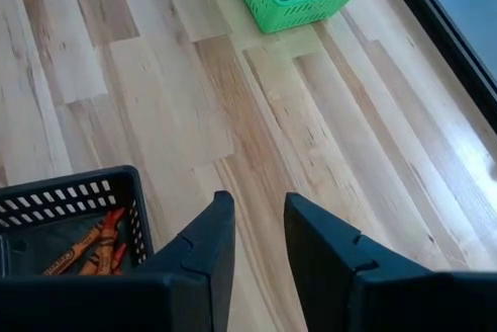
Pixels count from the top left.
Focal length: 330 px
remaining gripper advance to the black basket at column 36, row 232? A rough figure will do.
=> About 4 inches along the axis.
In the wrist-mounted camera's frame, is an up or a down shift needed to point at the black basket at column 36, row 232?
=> In the picture, down.
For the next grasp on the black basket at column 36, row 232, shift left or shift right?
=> The black basket at column 36, row 232? left.
